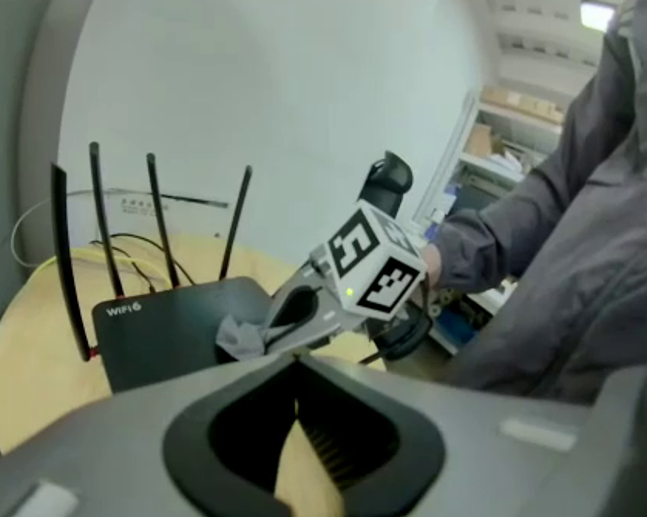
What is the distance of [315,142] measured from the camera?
2.121 ft

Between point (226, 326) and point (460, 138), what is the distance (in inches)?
77.06

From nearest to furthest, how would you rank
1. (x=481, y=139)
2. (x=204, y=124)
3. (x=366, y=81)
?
(x=204, y=124)
(x=366, y=81)
(x=481, y=139)

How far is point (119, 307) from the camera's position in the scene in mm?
209

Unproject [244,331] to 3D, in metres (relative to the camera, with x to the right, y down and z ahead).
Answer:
(-0.087, 0.083, 0.247)

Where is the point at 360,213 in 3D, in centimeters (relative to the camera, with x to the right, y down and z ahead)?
(3.5, -4.1, 21.5)

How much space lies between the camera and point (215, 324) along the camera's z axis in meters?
0.27

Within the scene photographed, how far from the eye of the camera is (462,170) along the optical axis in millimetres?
1738

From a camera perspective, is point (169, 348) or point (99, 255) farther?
point (99, 255)

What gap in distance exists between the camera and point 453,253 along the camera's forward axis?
0.852ft

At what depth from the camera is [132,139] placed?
342 mm

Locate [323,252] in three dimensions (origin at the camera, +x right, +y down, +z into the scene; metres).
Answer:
(0.000, -0.006, 0.238)

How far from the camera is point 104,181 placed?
340 mm

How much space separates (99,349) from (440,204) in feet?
6.31

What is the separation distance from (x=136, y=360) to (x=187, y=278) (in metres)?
0.21

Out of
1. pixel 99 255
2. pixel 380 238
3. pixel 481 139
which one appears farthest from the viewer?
pixel 481 139

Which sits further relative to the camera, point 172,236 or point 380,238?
point 172,236

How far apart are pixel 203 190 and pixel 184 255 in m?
0.17

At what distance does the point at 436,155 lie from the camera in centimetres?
147.6

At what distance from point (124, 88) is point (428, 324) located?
1.44m

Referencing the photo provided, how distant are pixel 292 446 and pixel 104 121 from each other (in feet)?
2.00

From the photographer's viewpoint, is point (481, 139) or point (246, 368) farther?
point (481, 139)

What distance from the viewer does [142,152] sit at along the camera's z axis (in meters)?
0.37
